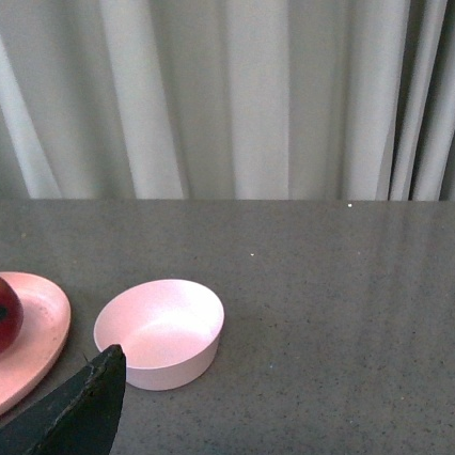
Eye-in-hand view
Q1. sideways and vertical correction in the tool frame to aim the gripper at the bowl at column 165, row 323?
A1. The gripper should go 11.8 centimeters left and 21.6 centimeters down.

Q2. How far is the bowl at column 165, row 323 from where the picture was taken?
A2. Depth: 45.6 centimeters.

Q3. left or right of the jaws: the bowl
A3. Hmm, left.

